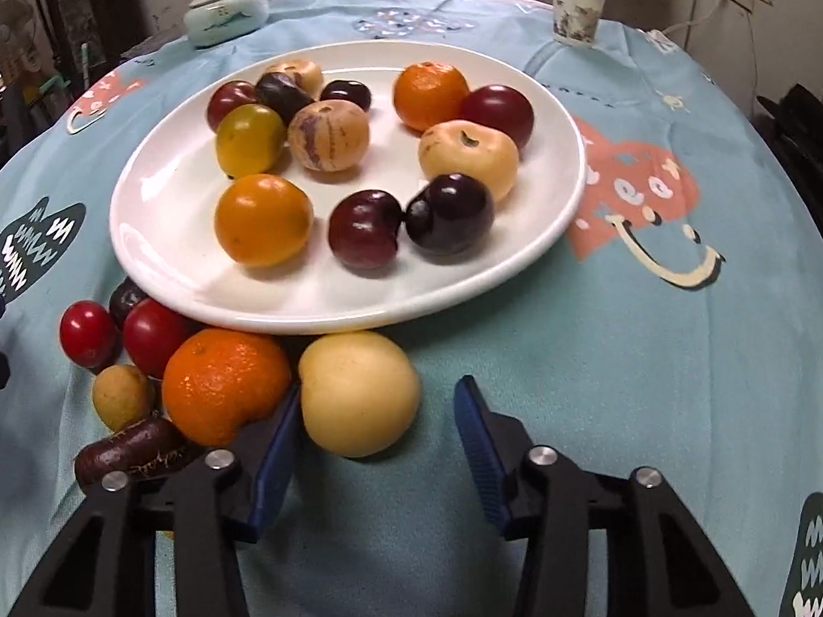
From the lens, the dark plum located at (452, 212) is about 13 centimeters away.
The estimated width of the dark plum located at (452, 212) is 3 centimeters.
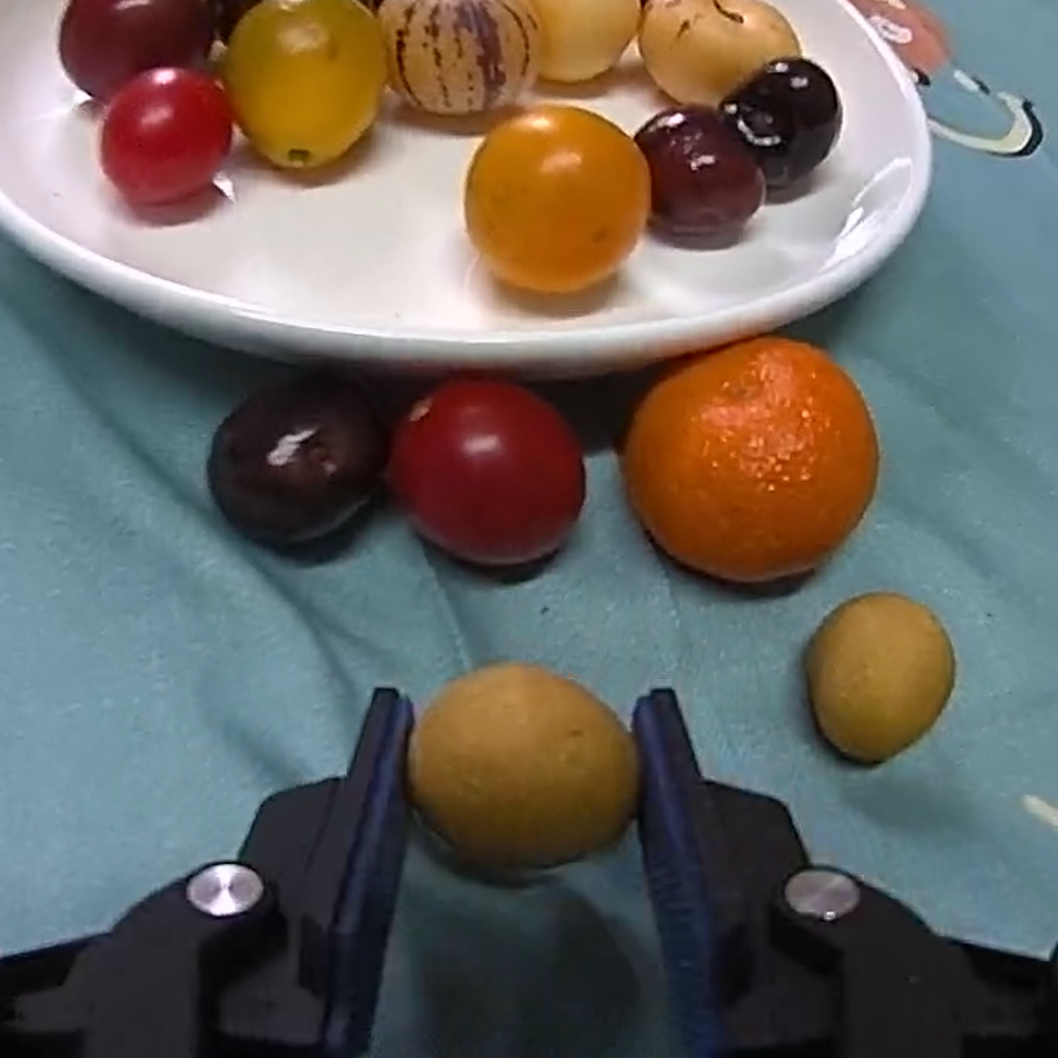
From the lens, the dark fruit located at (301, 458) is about 15 centimeters away.
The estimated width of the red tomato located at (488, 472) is 3 centimeters.
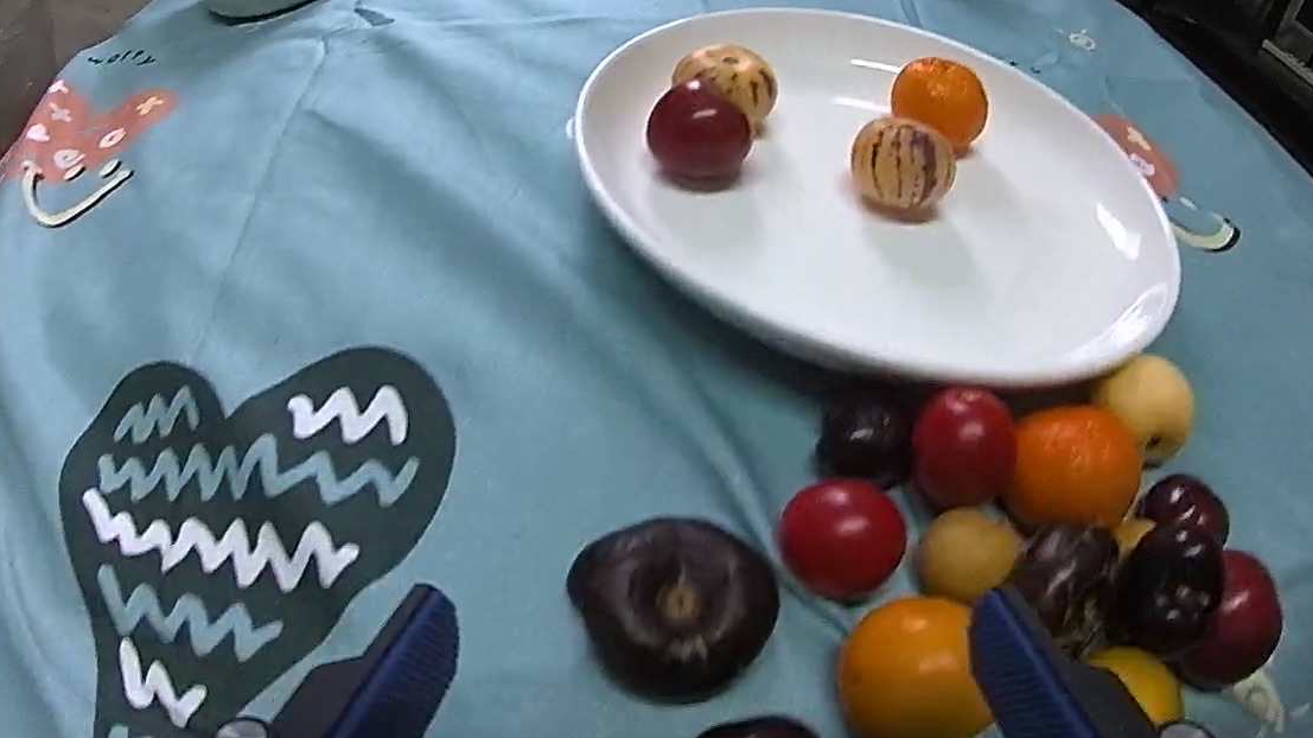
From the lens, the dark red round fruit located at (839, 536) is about 17 centimeters away.
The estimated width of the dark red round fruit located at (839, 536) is 3 centimeters.
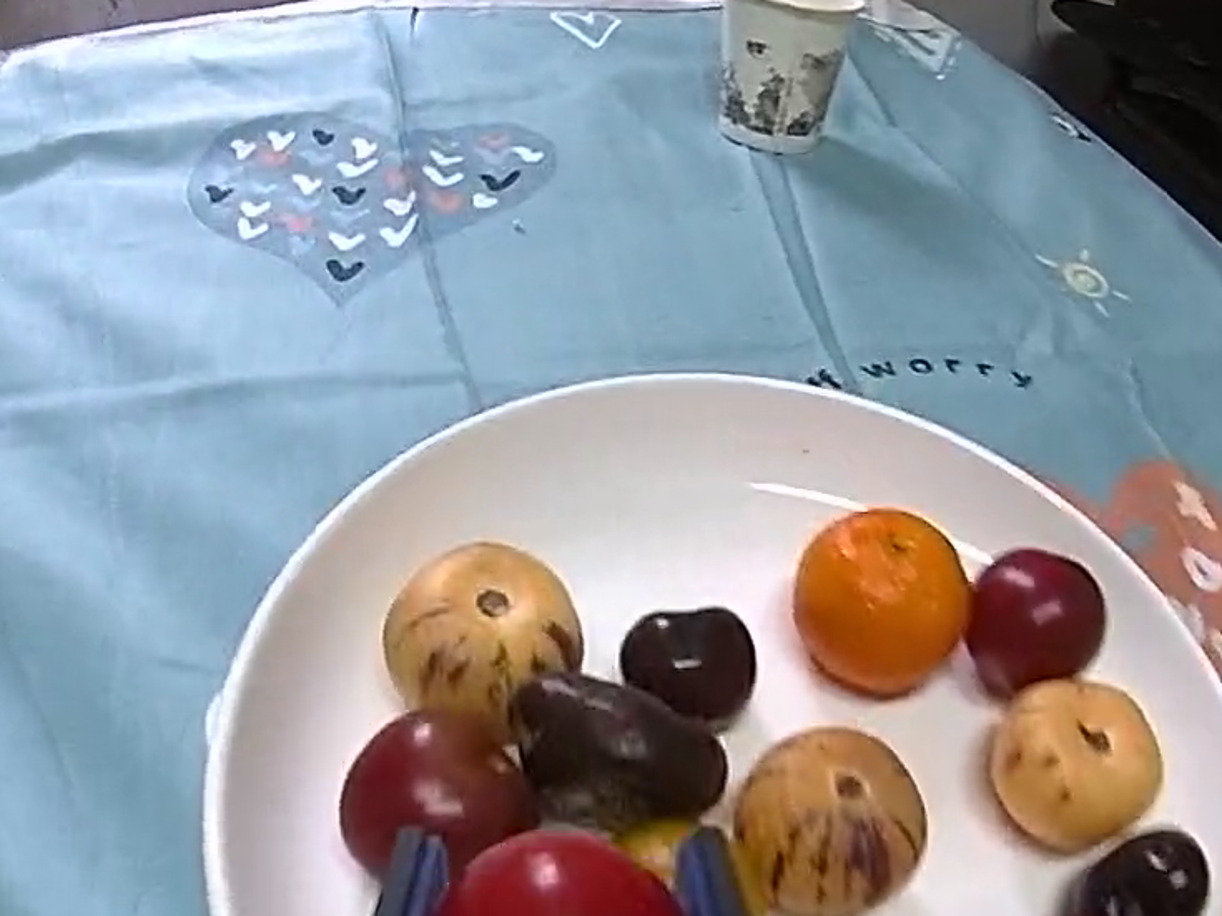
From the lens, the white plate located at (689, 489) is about 29 centimeters away.
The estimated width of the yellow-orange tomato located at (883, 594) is 5 centimeters.
